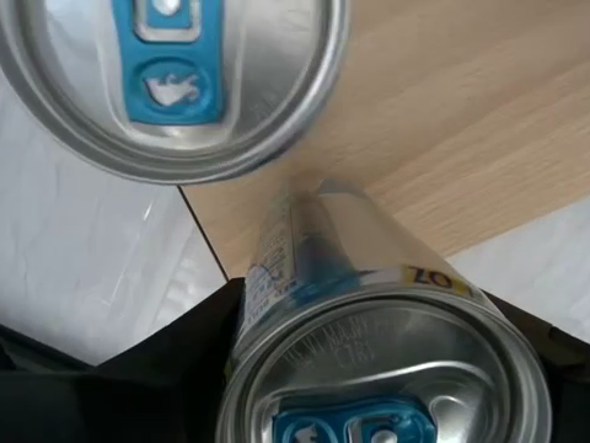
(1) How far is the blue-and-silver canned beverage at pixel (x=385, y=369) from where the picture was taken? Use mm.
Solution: About 64 millimetres.
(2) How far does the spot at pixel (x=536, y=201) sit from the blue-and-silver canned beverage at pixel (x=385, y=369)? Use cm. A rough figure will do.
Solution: Best guess: 16 centimetres.
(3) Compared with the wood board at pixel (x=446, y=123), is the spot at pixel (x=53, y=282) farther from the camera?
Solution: Yes
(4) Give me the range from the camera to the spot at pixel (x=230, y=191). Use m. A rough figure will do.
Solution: Somewhere near 0.19 metres.
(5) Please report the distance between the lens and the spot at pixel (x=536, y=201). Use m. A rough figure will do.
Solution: Around 0.19 metres.
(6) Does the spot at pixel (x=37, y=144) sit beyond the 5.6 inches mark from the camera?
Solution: Yes
